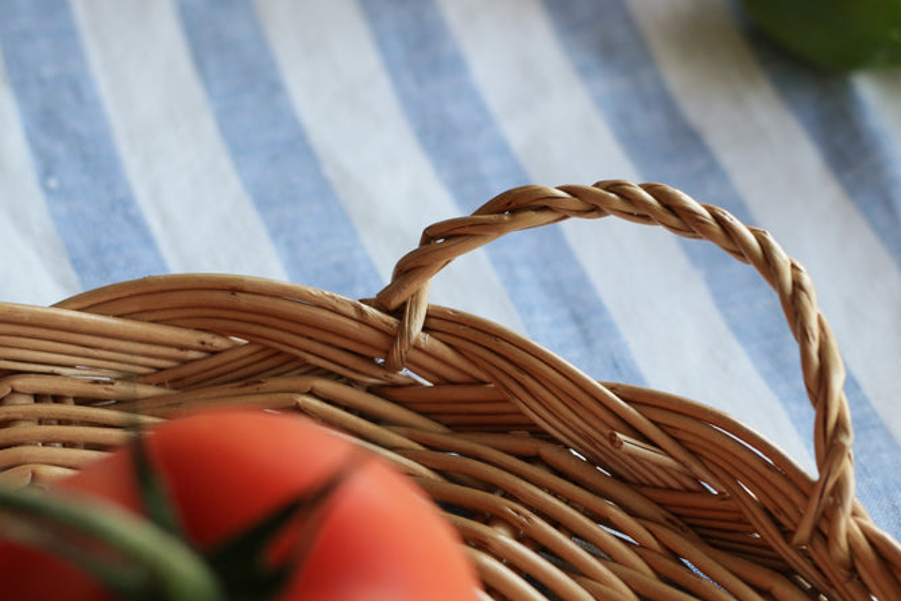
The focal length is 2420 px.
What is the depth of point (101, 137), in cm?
49.8
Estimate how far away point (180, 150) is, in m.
0.497
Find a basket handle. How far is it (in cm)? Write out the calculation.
Position in the image: (685, 226)
Edge pixels: (430, 226), (845, 397)
Size in the image = sqrt((845 - 430)**2 + (397 - 226)**2) = 449 px
Actual size ~ 6.8 cm
Depth = focal length * actual size / size in the image = 2420 * 6.8 / 449 = 36.7 cm
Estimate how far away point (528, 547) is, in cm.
39.0
